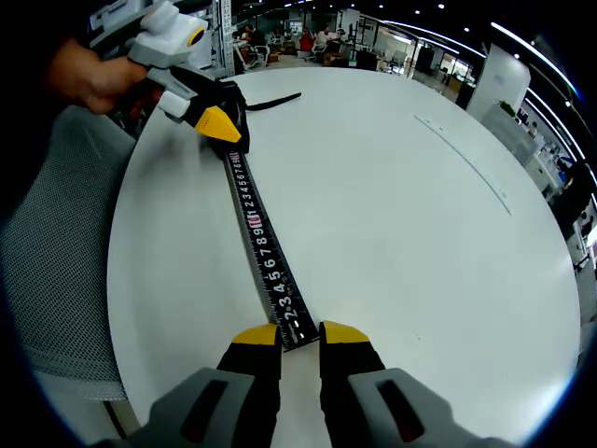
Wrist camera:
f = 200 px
Q: Estimate the real-world distance between the spot at column 419, row 356 and the blade at column 256, row 234. Answer in millimetres.
A: I'd say 162 millimetres.
Q: Which is farther from the spot the photo was taken from, the blade at column 256, row 234 or the spot at column 193, row 176?
A: The farther one is the spot at column 193, row 176.
Q: Which object has the greater depth, the spot at column 395, row 217 or the spot at column 434, row 320?
A: The spot at column 395, row 217.
Q: Which has more distance from the camera: the spot at column 378, row 222 or the spot at column 272, row 249?
A: It's the spot at column 378, row 222.
Q: what is distance of the spot at column 382, row 172 to the camera
Answer in millimetres.
A: The spot at column 382, row 172 sits about 214 millimetres away.
Q: So how far away from us is the spot at column 419, row 356 in this picture in millimetres?
A: Around 111 millimetres.
